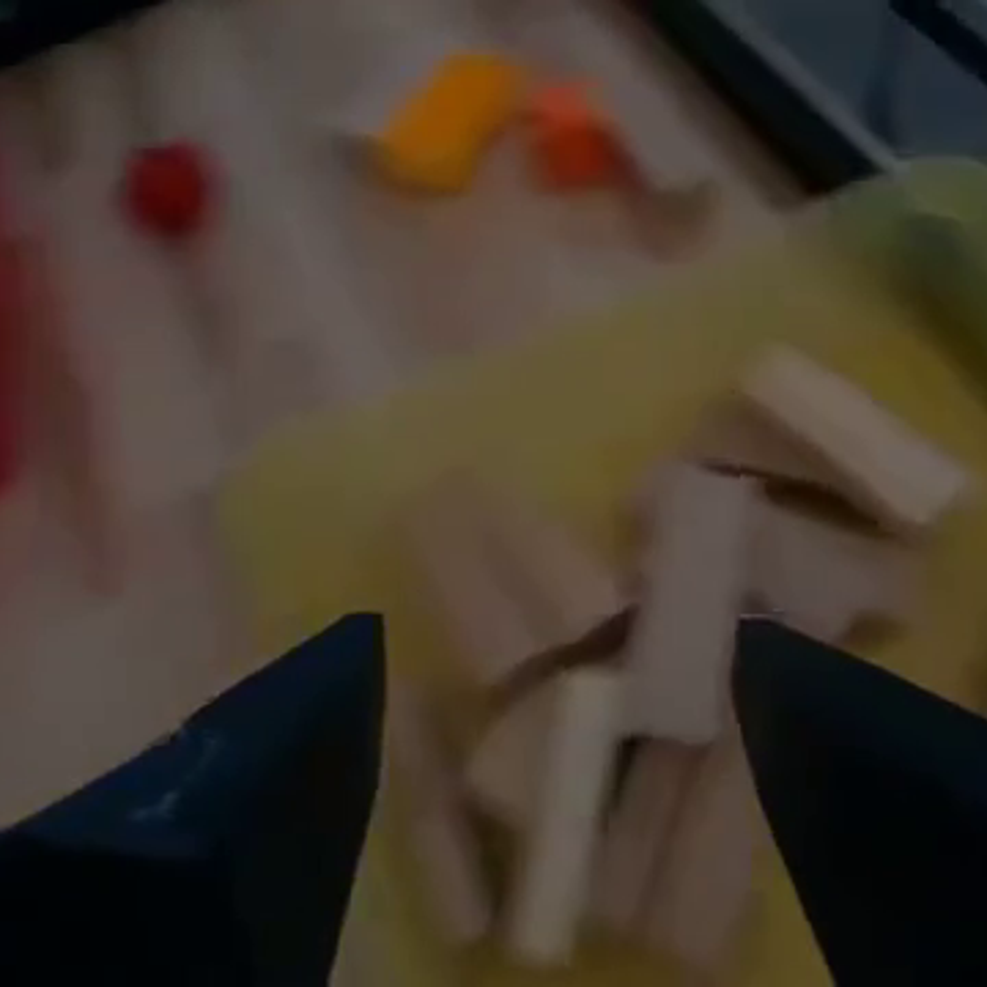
(1) To slide the pale wooden block at pixel (906, 481) away from the centre of the photo, which side of it should I push, right or left?
Solution: left
(2) If you traced a finger across the picture starting from its right side, would it hit the plain tan wooden block at pixel (662, 766) after the pale wooden block at pixel (906, 481)?
Solution: yes
(3) Sorting by position in the frame with the lowest in the image listed first, which of the plain tan wooden block at pixel (662, 766) or the pale wooden block at pixel (906, 481) comes first?
Solution: the plain tan wooden block
(4) Would nudging the camera rightward bring the plain tan wooden block at pixel (662, 766) closer to the middle of the view?
Solution: yes
